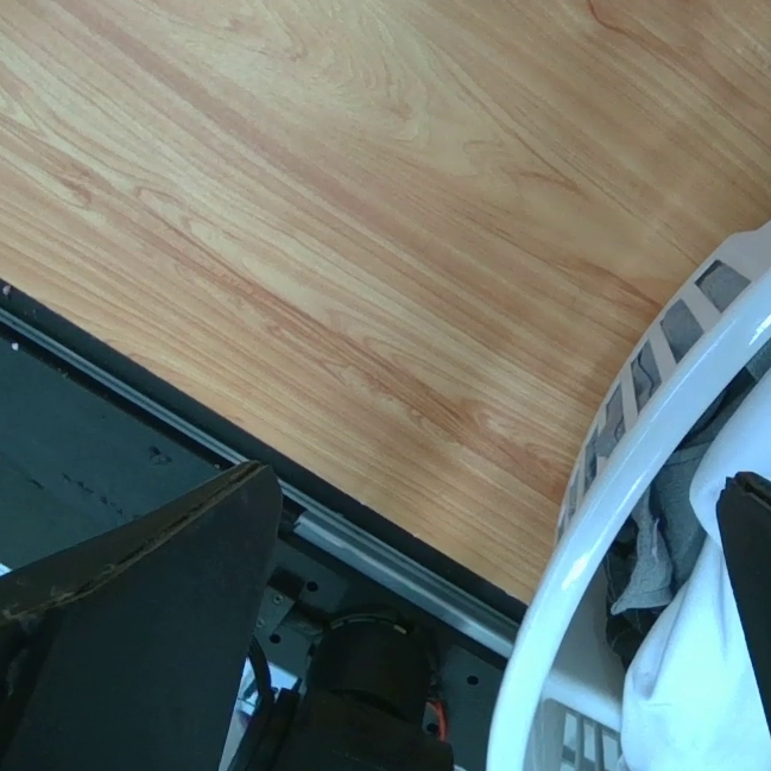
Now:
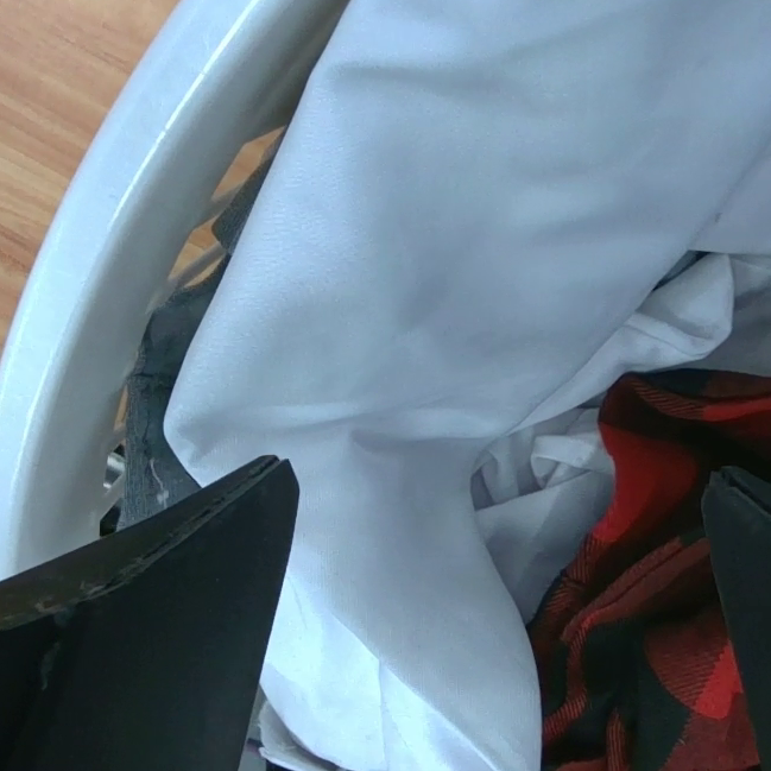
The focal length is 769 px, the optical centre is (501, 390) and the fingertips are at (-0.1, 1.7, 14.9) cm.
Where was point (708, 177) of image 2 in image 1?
out of view
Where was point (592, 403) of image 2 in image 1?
out of view
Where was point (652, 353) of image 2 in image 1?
out of view
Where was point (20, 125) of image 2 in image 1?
[417, 279]
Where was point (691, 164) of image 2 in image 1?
out of view
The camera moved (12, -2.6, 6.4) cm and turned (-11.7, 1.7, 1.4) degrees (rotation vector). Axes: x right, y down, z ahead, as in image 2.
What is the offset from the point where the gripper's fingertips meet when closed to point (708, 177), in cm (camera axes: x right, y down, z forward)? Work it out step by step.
Same point in image 1: out of view, so can't triangulate
Depth: about 13.4 cm
Right of the camera = (x - centre x) * depth / focal length = (708 - 501) * 13.4 / 769 = 3.6 cm
Down from the camera = (y - centre y) * depth / focal length = (177 - 390) * 13.4 / 769 = -3.7 cm
Offset = (right, down, depth) - fingertips = (3.6, -3.7, 13.4) - (-0.1, 1.7, 14.9) = (3.7, -5.4, -1.5) cm
Between the fingers? no
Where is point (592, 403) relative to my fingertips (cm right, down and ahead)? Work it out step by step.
Same point in image 1: out of view, so can't triangulate
Depth: about 20.8 cm
Right of the camera = (x - centre x) * depth / focal length = (592 - 501) * 20.8 / 769 = 2.5 cm
Down from the camera = (y - centre y) * depth / focal length = (403 - 390) * 20.8 / 769 = 0.4 cm
Offset = (right, down, depth) - fingertips = (2.5, 0.4, 20.8) - (-0.1, 1.7, 14.9) = (2.6, -1.3, 5.9) cm
Between the fingers? no
